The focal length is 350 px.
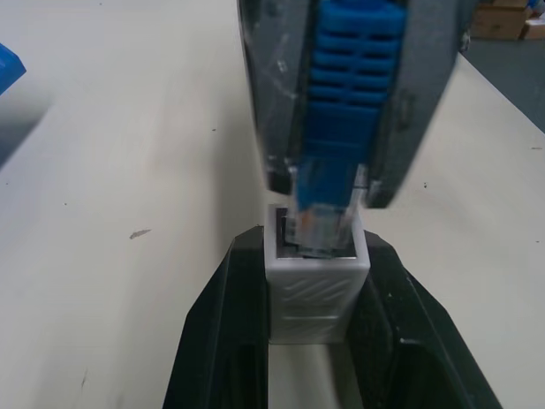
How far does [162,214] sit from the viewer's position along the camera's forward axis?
123mm

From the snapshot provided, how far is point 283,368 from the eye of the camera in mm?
83

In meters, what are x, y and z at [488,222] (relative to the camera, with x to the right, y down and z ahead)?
(0.075, 0.006, 0.119)

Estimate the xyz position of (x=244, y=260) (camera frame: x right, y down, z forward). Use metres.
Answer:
(-0.006, 0.012, 0.073)

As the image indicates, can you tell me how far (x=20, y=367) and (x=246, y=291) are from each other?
67mm

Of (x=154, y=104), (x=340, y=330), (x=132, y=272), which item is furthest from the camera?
(x=154, y=104)

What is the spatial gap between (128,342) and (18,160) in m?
0.10

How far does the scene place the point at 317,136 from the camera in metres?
0.06

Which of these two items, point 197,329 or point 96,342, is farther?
point 96,342

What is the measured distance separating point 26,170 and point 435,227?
0.16 meters

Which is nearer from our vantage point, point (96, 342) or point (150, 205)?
point (96, 342)

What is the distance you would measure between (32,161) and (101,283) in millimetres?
79

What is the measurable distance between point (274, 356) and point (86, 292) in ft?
0.19

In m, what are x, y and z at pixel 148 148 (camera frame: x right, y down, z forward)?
(-0.054, -0.024, 0.150)

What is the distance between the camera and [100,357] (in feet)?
0.29

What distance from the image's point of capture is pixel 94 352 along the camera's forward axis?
0.291ft

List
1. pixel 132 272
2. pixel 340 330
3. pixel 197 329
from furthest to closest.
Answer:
pixel 132 272 → pixel 340 330 → pixel 197 329

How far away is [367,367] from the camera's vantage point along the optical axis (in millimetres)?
68

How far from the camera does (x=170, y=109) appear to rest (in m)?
0.17

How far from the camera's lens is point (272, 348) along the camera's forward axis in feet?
0.28

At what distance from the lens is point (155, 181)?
0.443 ft

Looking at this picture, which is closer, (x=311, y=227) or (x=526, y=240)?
(x=311, y=227)

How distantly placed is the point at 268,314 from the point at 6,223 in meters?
0.10
